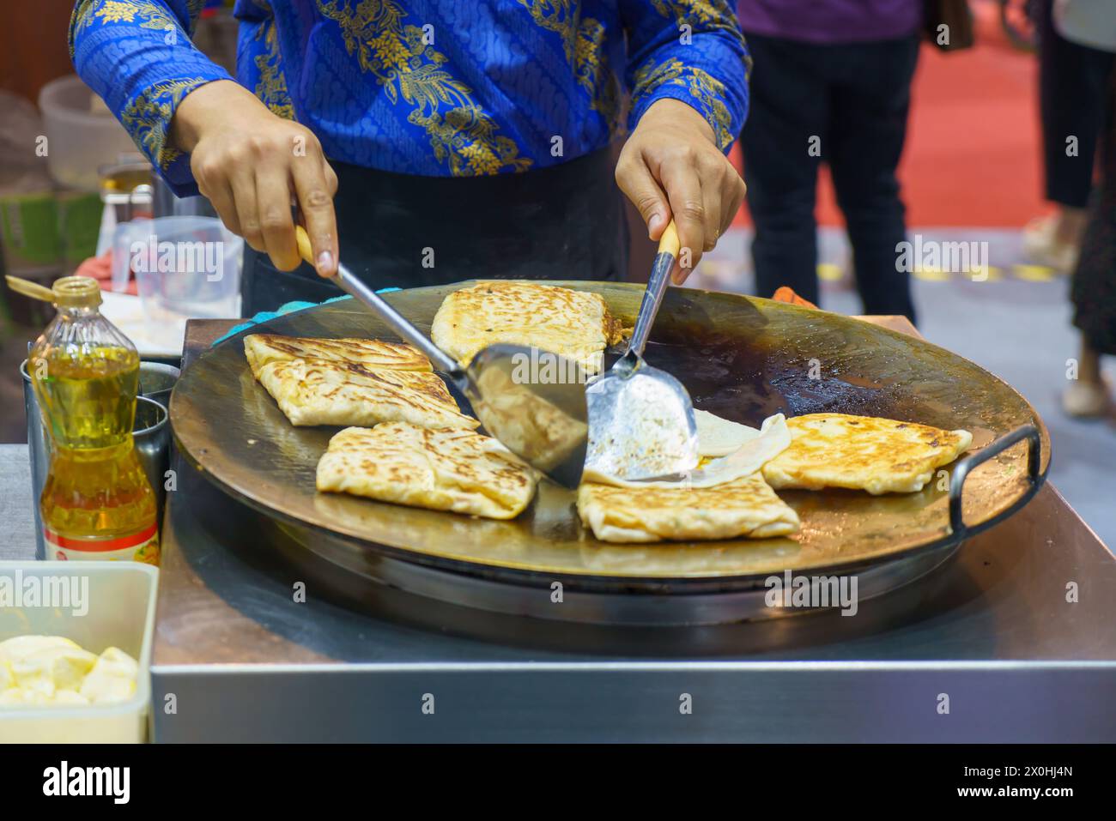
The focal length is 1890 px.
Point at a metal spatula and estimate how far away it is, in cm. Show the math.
Location: (499, 389)
Opposite edges: (294, 229), (583, 453)
Span in the image = √((583 − 294)² + (453 − 229)²) = 366 px
Real span ≈ 28.6 cm
Distance from the camera = focal length × real span ÷ span in the image = 1890 × 28.6 ÷ 366 = 147.7 cm
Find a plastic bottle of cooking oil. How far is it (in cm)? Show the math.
Location: (92, 433)
Opposite edges: (71, 277), (105, 558)
Span in the image = √((105 − 71)² + (558 − 277)²) = 283 px
Real span ≈ 21.6 cm
Distance from the camera = focal length × real span ÷ span in the image = 1890 × 21.6 ÷ 283 = 144.3 cm
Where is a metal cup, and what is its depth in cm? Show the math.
Location: (142, 435)
Opposite edges: (30, 460), (168, 435)
Span in the image = √((168 − 30)² + (460 − 435)²) = 140 px
Real span ≈ 11.5 cm
Distance from the camera = focal length × real span ÷ span in the image = 1890 × 11.5 ÷ 140 = 155.2 cm
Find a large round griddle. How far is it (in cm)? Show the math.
Location: (553, 537)
Opposite edges: (191, 463), (1048, 449)
Span in the image = √((1048 − 191)² + (463 − 449)²) = 857 px
Real span ≈ 65.1 cm
Distance from the camera = focal length × real span ÷ span in the image = 1890 × 65.1 ÷ 857 = 143.6 cm
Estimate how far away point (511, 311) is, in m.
1.79
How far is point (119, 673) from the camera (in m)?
1.38
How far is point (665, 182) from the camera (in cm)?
171.6
